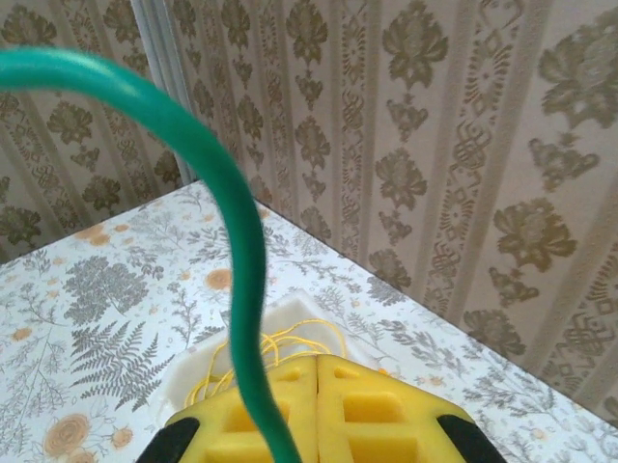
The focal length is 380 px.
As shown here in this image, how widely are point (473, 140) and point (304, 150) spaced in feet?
0.803

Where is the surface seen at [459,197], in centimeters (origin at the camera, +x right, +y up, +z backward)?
(14.3, 3.3, -36.5)

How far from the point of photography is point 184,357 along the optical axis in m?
0.341

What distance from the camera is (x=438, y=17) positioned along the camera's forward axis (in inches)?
11.93

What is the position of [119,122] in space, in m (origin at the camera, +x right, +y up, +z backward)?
(-0.349, 0.196, -0.678)

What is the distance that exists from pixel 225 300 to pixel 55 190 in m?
0.404

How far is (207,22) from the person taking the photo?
552 millimetres

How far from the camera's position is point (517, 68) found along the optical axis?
0.909ft

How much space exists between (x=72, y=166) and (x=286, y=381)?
0.726m

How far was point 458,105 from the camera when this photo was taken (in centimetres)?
32.4

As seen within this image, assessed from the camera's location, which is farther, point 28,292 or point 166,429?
point 28,292

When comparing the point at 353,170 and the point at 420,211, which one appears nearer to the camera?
the point at 420,211

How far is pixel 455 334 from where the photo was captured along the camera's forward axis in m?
0.437

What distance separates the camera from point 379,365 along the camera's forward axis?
0.410 meters

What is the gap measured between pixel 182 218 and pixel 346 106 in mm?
369

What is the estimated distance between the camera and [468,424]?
0.199ft

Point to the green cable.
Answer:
[241,241]

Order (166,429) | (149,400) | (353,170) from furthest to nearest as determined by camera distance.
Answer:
(353,170)
(149,400)
(166,429)
